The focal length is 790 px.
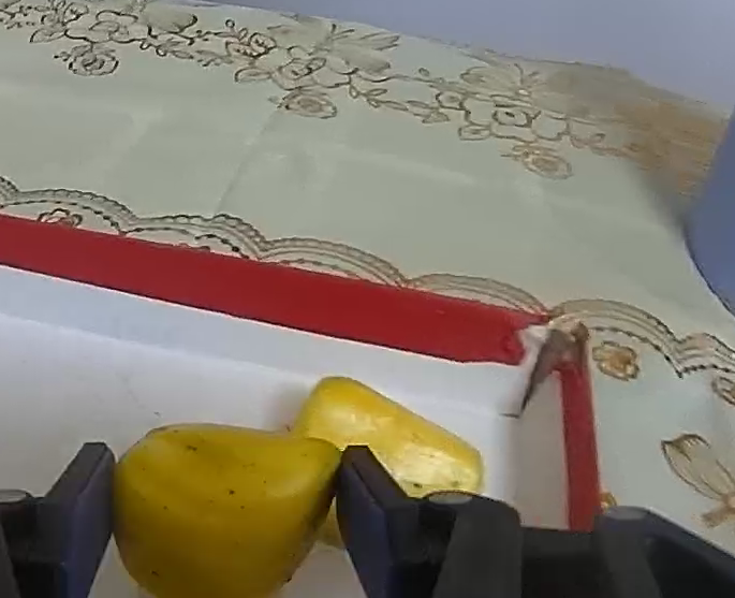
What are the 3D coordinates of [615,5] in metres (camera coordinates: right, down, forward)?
(0.341, -0.379, 0.980)

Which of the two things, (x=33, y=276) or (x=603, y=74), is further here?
(x=603, y=74)

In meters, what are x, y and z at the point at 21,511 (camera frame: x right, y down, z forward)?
(-0.043, 0.028, 0.093)

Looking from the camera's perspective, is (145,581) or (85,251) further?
(85,251)

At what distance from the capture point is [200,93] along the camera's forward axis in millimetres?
383

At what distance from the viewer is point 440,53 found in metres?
0.484

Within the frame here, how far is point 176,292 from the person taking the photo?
0.755 feet

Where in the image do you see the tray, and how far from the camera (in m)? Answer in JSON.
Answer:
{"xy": [78, 259], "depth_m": 0.228}

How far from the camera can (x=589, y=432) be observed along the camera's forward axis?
194mm

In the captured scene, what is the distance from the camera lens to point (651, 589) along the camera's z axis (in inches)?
2.99

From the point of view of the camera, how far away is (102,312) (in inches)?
9.17

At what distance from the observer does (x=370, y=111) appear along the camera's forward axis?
399mm

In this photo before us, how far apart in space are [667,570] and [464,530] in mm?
25

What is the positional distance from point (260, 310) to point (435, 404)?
5.9 cm

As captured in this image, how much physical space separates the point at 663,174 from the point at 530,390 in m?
0.219

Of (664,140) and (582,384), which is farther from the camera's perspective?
(664,140)

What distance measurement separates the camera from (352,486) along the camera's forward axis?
127 mm

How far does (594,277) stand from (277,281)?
0.148 metres
